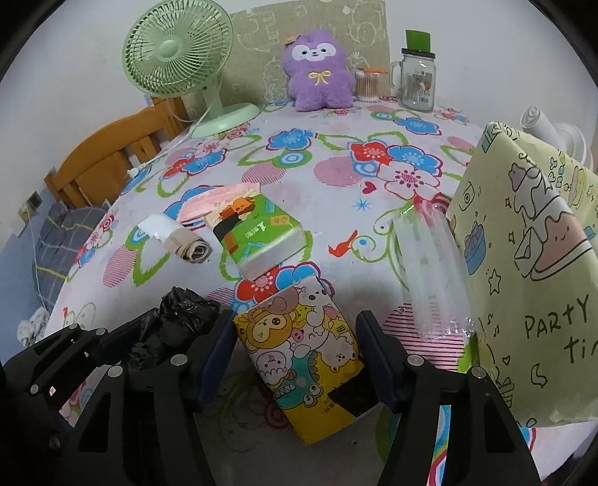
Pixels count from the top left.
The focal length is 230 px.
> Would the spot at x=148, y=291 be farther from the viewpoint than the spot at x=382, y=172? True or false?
false
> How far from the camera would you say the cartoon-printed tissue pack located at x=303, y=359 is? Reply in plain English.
Close to 9.7 cm.
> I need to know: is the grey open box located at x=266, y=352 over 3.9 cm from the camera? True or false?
I can't spot any grey open box.
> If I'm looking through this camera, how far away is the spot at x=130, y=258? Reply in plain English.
Approximately 20.6 cm.
